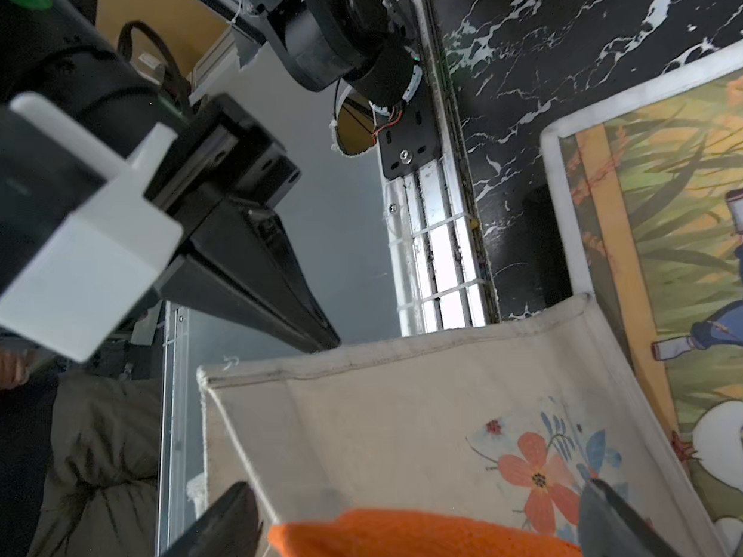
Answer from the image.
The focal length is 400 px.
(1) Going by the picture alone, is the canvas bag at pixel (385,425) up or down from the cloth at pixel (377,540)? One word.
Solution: up
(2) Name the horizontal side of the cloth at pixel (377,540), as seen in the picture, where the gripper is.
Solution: right
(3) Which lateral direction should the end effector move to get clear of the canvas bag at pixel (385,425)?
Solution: right
